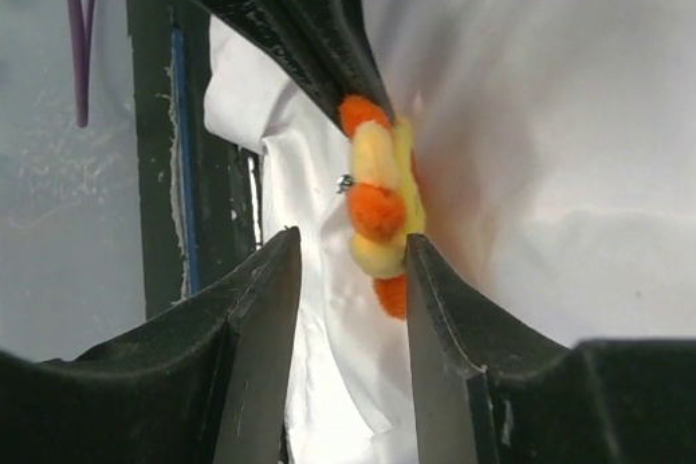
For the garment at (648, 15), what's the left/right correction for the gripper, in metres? It comes to 0.079 metres right.
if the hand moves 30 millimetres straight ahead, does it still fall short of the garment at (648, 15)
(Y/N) Y
